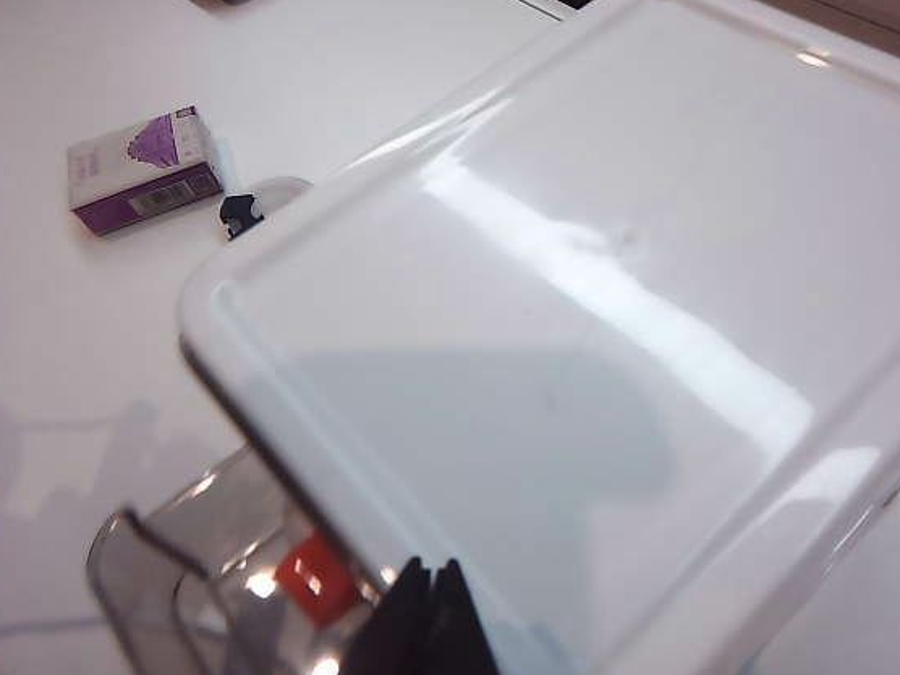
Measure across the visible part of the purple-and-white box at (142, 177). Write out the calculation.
Real span ≈ 5.3 cm
Edges: (125, 127), (154, 213)
Span in the image = √((154 − 125)² + (213 − 127)²) = 91 px
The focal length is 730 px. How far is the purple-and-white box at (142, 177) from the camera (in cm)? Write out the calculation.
Depth = focal length × real span / span in the image = 730 × 5.3 / 91 = 42.5 cm
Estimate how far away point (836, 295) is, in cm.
16.1
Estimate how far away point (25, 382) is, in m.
0.358
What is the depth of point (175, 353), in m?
0.356
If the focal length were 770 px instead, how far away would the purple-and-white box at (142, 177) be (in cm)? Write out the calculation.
Depth = focal length × real span / span in the image = 770 × 5.3 / 91 = 44.8 cm
